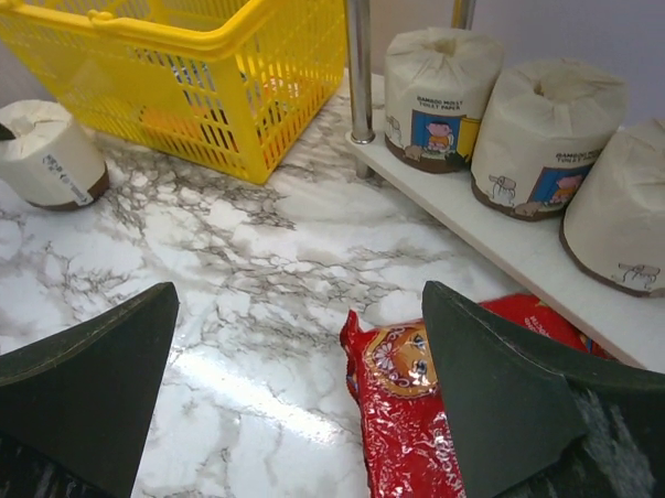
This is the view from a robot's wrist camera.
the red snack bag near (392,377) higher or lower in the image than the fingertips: Lower
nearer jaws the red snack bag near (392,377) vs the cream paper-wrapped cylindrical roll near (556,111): The red snack bag
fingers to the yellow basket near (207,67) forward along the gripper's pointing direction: 31 centimeters
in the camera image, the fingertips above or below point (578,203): Below
